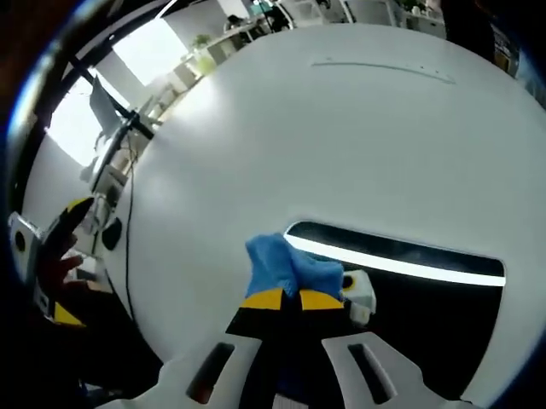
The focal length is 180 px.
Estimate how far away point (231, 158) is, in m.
0.230
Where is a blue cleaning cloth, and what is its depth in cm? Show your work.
Location: (279, 266)
Edges: (251, 265), (342, 266)
Apparent size = √((342 − 251)² + (266 − 265)²) = 91 px
Actual size ≈ 6.4 cm
Distance from the camera = focal length × actual size / apparent size = 180 × 6.4 / 91 = 12.7 cm
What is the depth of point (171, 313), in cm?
16.7
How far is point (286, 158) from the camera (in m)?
0.196
